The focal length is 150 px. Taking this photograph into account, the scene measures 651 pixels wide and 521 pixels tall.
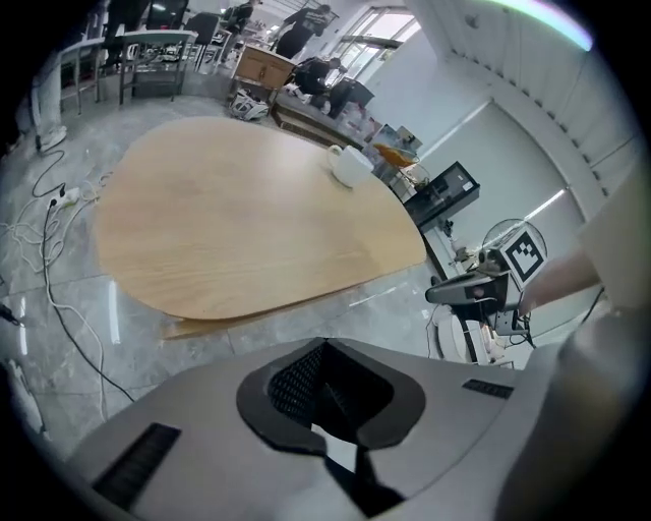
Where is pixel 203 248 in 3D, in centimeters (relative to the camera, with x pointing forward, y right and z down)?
(15.9, -15.0, -1.1)

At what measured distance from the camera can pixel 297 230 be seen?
261mm

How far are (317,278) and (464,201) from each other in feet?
6.77

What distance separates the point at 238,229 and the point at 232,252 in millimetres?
40

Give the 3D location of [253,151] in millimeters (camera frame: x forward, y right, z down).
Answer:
(302, -173, -256)

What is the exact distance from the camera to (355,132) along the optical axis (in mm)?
2353

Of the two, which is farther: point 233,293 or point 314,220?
point 314,220

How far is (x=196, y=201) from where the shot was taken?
6.95 inches

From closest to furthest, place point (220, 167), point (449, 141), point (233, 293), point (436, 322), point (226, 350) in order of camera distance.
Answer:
point (233, 293), point (220, 167), point (226, 350), point (436, 322), point (449, 141)

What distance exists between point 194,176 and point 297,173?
230 mm

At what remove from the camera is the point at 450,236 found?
1.98m

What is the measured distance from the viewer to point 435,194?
149.0 centimetres

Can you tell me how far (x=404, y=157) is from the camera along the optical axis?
64.30 inches

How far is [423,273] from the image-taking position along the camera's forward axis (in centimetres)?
175.4

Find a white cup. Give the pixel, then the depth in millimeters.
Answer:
(350,166), 397 millimeters

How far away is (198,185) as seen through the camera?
0.619 feet

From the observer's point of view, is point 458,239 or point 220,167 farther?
point 458,239

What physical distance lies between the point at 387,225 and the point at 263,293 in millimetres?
455
